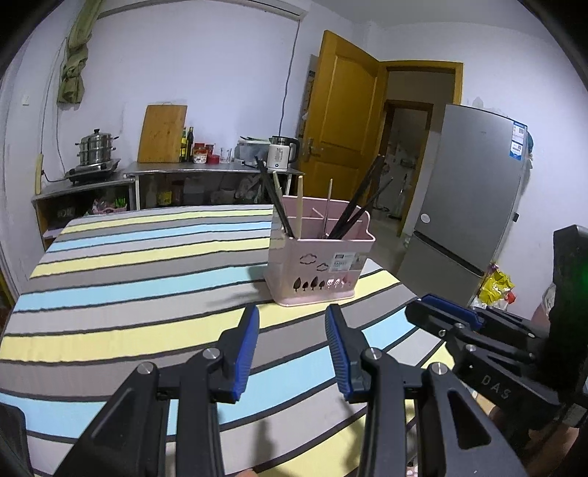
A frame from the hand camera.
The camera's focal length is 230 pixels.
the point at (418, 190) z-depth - 258.2 cm
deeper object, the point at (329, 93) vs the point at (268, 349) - the point at (329, 93)
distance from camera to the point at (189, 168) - 117.2 cm
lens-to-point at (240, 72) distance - 129.2 cm
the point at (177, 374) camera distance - 6.2 cm
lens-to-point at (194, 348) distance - 23.0 cm
